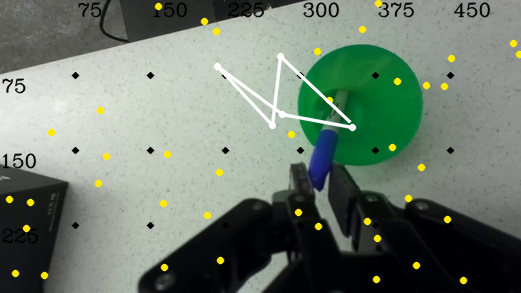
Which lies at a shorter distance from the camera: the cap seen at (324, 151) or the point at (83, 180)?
The cap seen at (324, 151) is the nearer one.
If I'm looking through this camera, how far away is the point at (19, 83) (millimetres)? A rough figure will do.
That's 294 mm.
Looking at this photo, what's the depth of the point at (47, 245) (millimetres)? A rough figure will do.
The camera is 284 mm from the point at (47, 245).
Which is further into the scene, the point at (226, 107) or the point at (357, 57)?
The point at (226, 107) is the more distant one.
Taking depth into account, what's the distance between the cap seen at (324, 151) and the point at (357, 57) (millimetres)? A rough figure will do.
Close to 70 mm.
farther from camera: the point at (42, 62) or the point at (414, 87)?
The farther one is the point at (42, 62).
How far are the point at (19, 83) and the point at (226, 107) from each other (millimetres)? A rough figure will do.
Close to 207 mm.
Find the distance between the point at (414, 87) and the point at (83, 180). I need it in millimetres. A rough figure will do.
They're about 296 mm apart.
